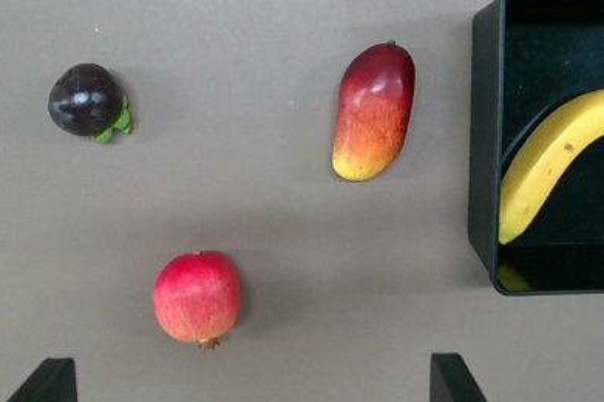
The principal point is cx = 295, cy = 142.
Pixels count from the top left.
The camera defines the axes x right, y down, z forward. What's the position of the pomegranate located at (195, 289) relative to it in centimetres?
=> (-8.5, 12.5, 50.7)
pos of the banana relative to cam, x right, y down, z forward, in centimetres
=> (25.8, -2.5, 51.4)
